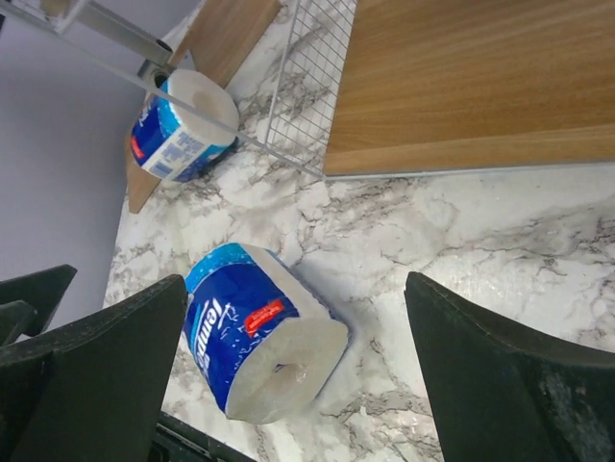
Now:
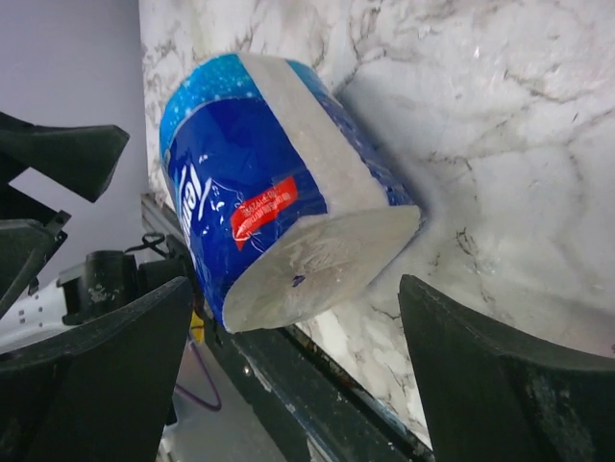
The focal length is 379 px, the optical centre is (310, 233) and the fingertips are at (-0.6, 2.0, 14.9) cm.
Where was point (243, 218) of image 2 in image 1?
[252, 320]
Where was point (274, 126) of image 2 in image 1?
[265, 277]
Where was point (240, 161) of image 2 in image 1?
[247, 293]
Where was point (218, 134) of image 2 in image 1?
[231, 281]
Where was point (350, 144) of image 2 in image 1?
[305, 289]
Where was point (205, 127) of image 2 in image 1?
[222, 278]
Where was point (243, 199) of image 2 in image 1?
[251, 311]
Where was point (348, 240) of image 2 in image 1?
[309, 340]
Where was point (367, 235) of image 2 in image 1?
[320, 339]
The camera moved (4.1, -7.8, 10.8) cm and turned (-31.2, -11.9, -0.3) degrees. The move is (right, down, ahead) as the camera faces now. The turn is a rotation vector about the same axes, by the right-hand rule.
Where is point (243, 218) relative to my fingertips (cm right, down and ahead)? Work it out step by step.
Match in image 1: (252, 320)
Lens distortion: small
Corrected for the turn = (252, 320) rotated by (31.2, 11.9, 0.3) degrees = (333, 107)
Parallax in y = 107 - 218 = -111 px
Pixels from centre = 107 - 233 = -126 px
Depth = (focal length * move down - pixels from centre * move ahead) / parallax = (379 * (-7.8) - (-126) * 10.8) / (-111) = (-2956.2 - (-1360.8)) / (-111) = -1595.4 / (-111) = 14.4 cm
Right of the camera = (x - centre x) * depth / focal length = (243 - 310) * 14.4 / 379 = -2.5 cm
Down from the camera = (y - centre y) * depth / focal length = (218 - 233) * 14.4 / 379 = -0.6 cm
Offset = (right, down, depth) - fingertips = (-2.5, -0.6, 14.4) - (-0.6, 2.0, 14.9) = (-1.9, -2.6, -0.5) cm
Between the fingers? no
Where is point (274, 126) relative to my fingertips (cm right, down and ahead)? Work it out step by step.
Match in image 1: (265, 277)
Lens distortion: small
Corrected for the turn = (265, 277) rotated by (31.2, 11.9, 0.3) degrees = (346, 59)
Parallax in x = 346 - 274 = 72 px
Pixels from centre = 346 - 310 = 36 px
Depth = (focal length * move right - pixels from centre * move ahead) / parallax = (379 * 4.1 - 36 * 10.8) / 72 = (1553.9 - 388.8) / 72 = 1165.1 / 72 = 16.2 cm
Right of the camera = (x - centre x) * depth / focal length = (274 - 310) * 16.2 / 379 = -1.5 cm
Down from the camera = (y - centre y) * depth / focal length = (126 - 233) * 16.2 / 379 = -4.6 cm
Offset = (right, down, depth) - fingertips = (-1.5, -4.6, 16.2) - (-0.6, 2.0, 14.9) = (-0.9, -6.6, 1.3) cm
Between the fingers? no
